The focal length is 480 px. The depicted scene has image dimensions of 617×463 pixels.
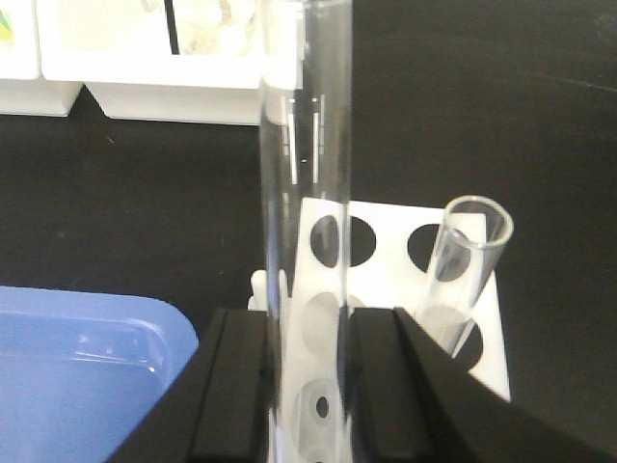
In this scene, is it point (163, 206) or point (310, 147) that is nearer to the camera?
point (310, 147)

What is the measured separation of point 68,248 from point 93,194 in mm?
43

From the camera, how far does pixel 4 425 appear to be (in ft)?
0.769

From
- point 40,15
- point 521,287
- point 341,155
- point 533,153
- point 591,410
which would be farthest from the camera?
point 533,153

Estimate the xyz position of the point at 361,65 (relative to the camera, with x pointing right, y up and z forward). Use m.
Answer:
(0.043, 0.127, 0.395)

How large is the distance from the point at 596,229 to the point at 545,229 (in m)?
0.031

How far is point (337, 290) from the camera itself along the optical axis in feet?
0.378

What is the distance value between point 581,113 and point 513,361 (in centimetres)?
20.8

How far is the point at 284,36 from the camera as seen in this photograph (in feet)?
0.272

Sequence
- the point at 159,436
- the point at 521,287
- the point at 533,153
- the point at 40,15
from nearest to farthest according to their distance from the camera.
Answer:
the point at 159,436 < the point at 521,287 < the point at 40,15 < the point at 533,153

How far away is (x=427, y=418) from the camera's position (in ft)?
0.254

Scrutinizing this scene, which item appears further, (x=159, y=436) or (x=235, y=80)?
(x=235, y=80)

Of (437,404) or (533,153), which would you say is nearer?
(437,404)

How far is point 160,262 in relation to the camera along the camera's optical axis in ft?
0.936

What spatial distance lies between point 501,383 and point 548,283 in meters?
0.069

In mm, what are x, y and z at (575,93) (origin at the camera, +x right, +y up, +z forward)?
(203, 96, 369)

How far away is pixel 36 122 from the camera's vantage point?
365 millimetres

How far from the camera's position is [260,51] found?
0.362m

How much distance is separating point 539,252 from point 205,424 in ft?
0.866

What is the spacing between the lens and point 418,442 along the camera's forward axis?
74mm

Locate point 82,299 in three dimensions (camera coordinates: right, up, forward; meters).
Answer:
(-0.112, -0.040, 0.238)

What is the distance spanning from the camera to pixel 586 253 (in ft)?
0.941

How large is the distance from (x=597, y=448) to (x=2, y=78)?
1.299 feet
